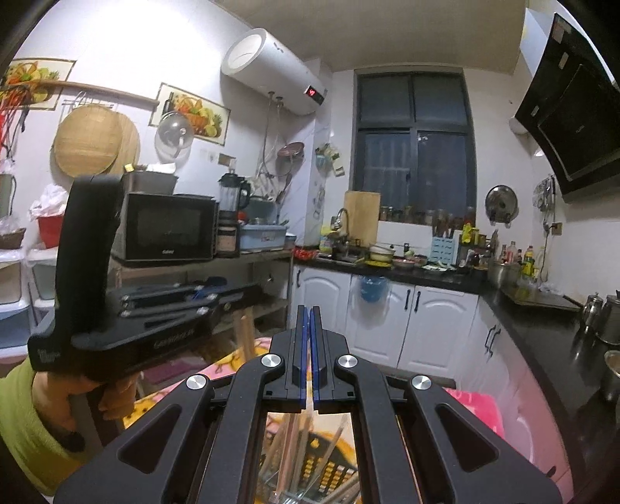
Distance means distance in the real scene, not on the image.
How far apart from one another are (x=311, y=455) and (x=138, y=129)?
1456 mm

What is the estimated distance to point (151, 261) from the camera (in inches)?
30.98

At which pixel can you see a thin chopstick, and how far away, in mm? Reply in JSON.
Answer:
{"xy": [301, 446], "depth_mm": 235}

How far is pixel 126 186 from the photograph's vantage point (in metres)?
0.718

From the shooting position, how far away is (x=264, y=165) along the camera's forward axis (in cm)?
177.9

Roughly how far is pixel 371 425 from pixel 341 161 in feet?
7.225

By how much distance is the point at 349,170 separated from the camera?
6.609 feet

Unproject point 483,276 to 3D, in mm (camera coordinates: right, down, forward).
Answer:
(1150, 142, 1237)

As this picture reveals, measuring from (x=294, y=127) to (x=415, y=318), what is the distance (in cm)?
179.5

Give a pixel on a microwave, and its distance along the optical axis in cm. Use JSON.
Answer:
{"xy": [167, 225], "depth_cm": 81.1}

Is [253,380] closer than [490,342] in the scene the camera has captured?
Yes

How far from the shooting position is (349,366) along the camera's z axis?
76mm

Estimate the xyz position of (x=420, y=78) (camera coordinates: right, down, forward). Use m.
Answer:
(1.124, -1.758, 1.686)

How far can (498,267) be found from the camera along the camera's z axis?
1.045 m

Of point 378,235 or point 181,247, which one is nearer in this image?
point 181,247

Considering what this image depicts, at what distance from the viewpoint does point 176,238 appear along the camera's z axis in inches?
33.36

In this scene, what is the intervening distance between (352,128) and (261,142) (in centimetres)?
87.1

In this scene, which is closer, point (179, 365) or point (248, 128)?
point (179, 365)

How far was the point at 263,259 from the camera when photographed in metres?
1.369
